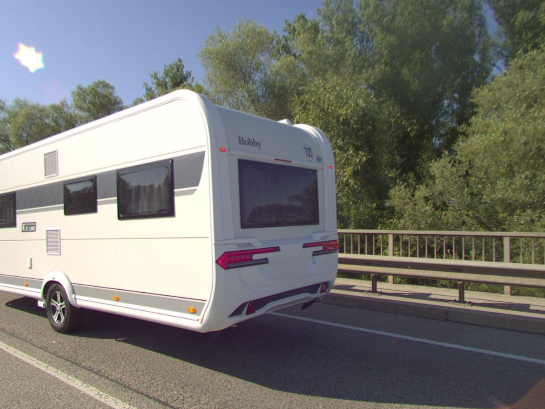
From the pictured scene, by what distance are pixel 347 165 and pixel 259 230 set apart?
6.26 ft

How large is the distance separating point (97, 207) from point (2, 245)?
2846mm

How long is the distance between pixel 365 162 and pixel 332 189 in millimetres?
804

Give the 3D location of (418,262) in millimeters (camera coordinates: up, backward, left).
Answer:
(-847, -6592, -2167)

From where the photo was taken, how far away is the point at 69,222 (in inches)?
195

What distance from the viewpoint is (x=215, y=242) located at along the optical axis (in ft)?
11.5

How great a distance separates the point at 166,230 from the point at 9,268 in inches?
147

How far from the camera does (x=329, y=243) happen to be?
13.7ft

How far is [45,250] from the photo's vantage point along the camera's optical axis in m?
5.34

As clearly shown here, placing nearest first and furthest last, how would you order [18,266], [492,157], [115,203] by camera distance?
[115,203]
[18,266]
[492,157]

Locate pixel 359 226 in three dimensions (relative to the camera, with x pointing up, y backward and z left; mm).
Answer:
(-239, -4902, -971)

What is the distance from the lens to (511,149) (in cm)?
919

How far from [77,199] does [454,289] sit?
606 cm

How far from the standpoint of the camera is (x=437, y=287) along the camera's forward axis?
742 cm

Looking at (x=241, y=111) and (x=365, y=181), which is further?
(x=365, y=181)

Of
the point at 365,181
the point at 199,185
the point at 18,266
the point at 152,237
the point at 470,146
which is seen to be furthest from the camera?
the point at 470,146

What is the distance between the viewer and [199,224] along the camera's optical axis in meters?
3.63

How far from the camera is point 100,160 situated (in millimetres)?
4545

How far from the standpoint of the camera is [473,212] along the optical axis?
35.5 feet

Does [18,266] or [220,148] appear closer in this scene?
[220,148]

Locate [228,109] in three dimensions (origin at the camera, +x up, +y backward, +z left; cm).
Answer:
(75, -343, 36)

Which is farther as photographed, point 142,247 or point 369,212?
point 369,212

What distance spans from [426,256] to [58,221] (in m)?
5.21
